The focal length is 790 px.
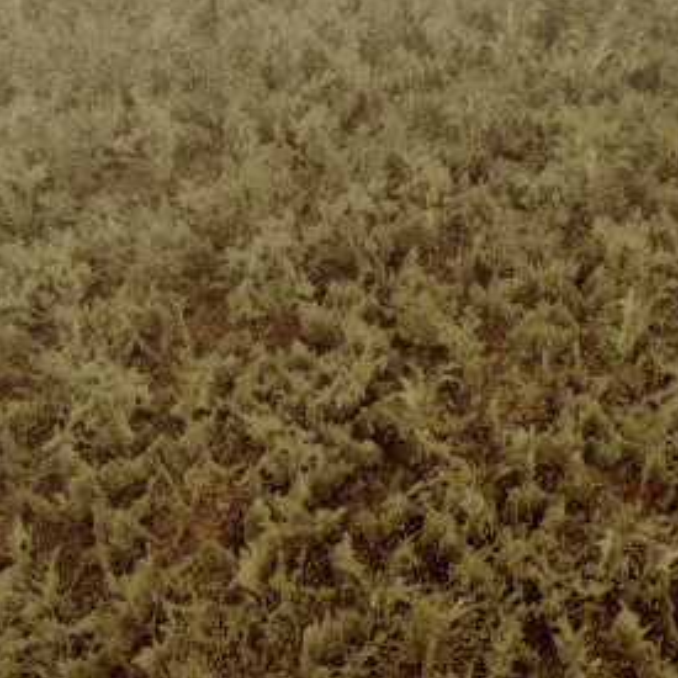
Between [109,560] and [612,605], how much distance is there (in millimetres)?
2475

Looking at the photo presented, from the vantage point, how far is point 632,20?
636cm

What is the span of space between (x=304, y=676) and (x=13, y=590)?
53.9 inches

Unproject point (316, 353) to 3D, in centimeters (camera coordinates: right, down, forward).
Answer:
(-11, 5, 506)

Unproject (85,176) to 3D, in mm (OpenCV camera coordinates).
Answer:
(-1738, -1189, 5903)

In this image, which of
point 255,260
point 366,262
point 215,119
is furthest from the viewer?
point 215,119

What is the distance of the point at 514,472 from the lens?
4.54 meters

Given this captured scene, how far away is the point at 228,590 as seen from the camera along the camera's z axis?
4.36 meters

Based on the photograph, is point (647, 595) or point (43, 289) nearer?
point (647, 595)

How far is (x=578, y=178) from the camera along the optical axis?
5.17 meters

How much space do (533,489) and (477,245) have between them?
1.62 m

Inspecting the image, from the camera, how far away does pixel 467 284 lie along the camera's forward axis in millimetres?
5275

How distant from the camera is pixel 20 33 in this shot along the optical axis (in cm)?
601

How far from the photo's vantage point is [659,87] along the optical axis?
5768 millimetres

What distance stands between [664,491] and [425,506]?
1338 mm

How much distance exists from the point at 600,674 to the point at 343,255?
2.81m

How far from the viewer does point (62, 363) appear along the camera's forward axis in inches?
173

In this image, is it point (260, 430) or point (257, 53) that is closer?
point (260, 430)

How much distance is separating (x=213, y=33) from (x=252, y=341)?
327 cm

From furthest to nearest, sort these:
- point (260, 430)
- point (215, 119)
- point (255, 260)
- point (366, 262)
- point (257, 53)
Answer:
point (257, 53), point (215, 119), point (366, 262), point (255, 260), point (260, 430)

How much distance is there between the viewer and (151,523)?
180 inches

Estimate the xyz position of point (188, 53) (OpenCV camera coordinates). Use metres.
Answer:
(-1.21, -2.32, 6.41)

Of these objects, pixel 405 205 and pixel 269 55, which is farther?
pixel 269 55
